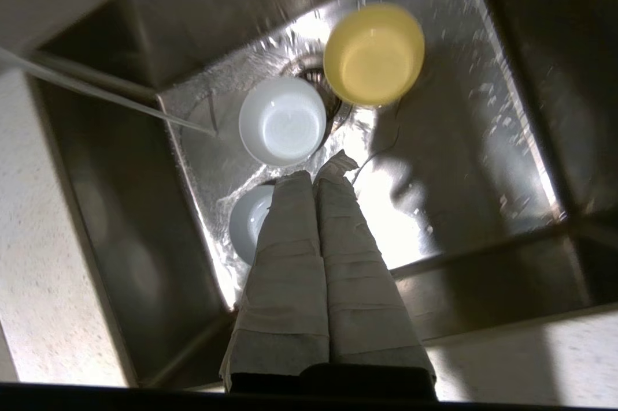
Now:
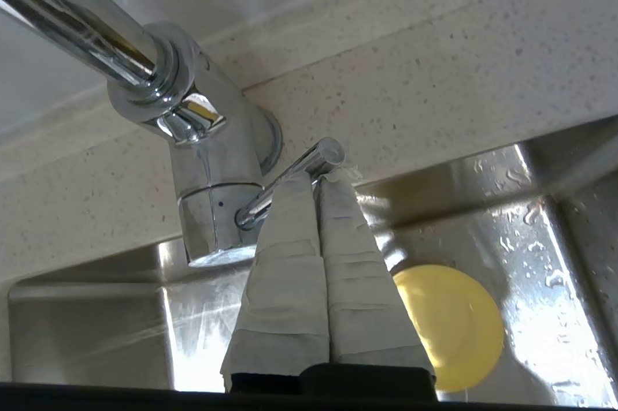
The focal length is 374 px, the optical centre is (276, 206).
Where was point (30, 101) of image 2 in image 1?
out of view
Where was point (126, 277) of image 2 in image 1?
[113, 70]
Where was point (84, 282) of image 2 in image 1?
[79, 70]
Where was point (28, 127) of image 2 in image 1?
out of view
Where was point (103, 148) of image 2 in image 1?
out of view
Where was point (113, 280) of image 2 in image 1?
[103, 75]
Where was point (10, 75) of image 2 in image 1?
out of view
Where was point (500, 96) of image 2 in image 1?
out of view
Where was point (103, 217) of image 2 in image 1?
out of view
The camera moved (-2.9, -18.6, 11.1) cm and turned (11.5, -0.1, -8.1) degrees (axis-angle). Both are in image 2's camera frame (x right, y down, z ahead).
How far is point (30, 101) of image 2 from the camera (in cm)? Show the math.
Match in image 1: out of view, so can't triangulate
Depth by eye ~ 25.9 cm
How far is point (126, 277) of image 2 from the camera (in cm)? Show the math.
Match in image 1: (113, 70)
Lens distortion: small
Corrected for the turn = (113, 70) rotated by (-11.5, 0.1, 8.1) degrees = (137, 130)
Disparity in y = 130 - 277 = -147 px
Pixels from centre = 130 - 206 = -76 px
Depth = (focal length * move down - pixels from centre * move ahead) / disparity = (374 * (-18.6) - (-76) * 11.1) / (-147) = (-6956.4 - (-843.6)) / (-147) = -6112.8 / (-147) = 41.6 cm
